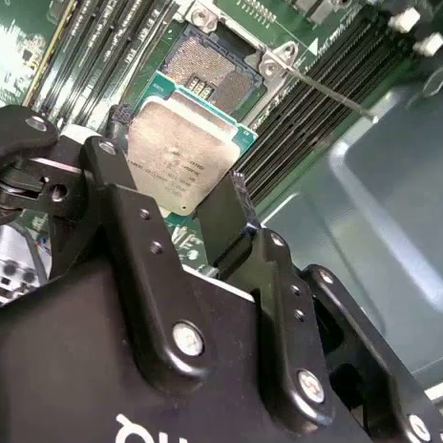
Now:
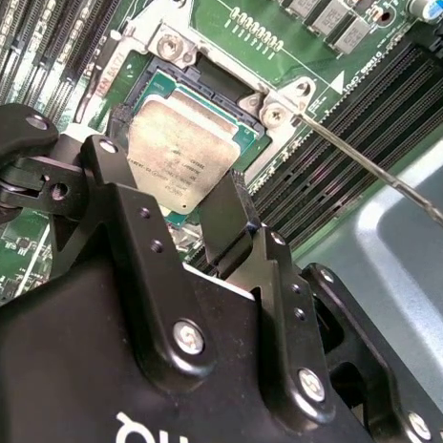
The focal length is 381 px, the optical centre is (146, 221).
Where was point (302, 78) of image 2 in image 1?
[288, 42]
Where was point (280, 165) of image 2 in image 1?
[273, 109]
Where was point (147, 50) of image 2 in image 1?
[184, 19]
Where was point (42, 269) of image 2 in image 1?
hidden
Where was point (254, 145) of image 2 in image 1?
[254, 93]
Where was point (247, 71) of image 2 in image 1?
[251, 36]
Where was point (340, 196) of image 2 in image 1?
[317, 133]
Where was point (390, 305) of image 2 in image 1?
[349, 205]
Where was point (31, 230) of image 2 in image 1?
hidden
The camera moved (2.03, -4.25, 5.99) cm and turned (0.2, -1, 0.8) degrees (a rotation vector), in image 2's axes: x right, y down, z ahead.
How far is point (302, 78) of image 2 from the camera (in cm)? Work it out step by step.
Match in image 1: (288, 42)
Lens distortion: small
Without the rotation = (288, 42) rotated by (-0.2, 1, -0.8) degrees = (293, 40)
Parallax in y = 40 - 78 = -38 px
Pixels from centre = 40 - 221 = -181 px
Depth = (focal length * move down - pixels from centre * move ahead) / parallax = (381 * (-4.25) - (-181) * 5.99) / (-38) = (-1619.25 - (-1084.19)) / (-38) = -535.06 / (-38) = 14.1 cm
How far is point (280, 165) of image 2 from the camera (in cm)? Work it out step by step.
Match in image 1: (273, 109)
Lens distortion: small
Without the rotation = (273, 109) rotated by (-0.2, 1, -0.8) degrees = (279, 108)
Parallax in y = 108 - 165 = -57 px
Pixels from centre = 108 - 221 = -113 px
Depth = (focal length * move down - pixels from centre * move ahead) / parallax = (381 * (-4.25) - (-113) * 5.99) / (-57) = (-1619.25 - (-676.87)) / (-57) = -942.38 / (-57) = 16.5 cm
